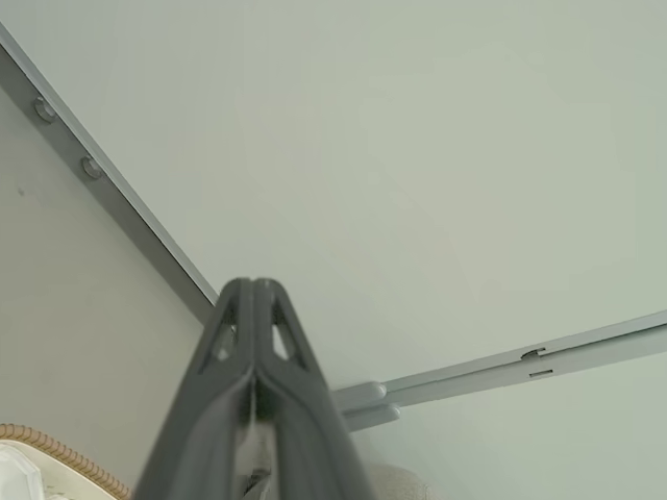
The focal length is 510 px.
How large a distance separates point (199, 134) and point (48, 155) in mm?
231

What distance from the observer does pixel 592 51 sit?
58.8 centimetres

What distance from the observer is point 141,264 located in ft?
2.55

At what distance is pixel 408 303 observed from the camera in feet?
2.64

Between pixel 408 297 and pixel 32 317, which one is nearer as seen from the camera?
pixel 32 317

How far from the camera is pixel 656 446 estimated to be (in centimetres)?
98.0

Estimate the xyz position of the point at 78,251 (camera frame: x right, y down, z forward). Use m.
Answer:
(-0.352, 0.001, 0.659)

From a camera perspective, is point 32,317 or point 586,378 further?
point 586,378

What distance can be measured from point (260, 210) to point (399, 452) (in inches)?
23.86

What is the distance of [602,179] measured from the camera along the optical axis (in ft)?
2.23

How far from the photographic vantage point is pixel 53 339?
0.57 meters

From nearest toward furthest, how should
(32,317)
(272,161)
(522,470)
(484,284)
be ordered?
(32,317) → (272,161) → (484,284) → (522,470)

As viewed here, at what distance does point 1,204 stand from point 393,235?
0.52m

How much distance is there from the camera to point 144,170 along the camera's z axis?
67.3 cm

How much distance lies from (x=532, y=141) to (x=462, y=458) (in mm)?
660

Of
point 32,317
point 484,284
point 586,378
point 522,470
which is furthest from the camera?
point 522,470

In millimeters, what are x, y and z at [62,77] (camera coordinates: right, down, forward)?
(-340, -221, 597)

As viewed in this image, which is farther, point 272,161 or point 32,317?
point 272,161

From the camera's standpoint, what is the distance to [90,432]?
1.880 feet

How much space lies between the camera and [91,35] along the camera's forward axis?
22.34 inches

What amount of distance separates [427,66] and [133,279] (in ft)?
1.64

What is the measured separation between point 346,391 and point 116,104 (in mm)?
616

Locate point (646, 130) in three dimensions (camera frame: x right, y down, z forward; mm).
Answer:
(348, -134, 640)
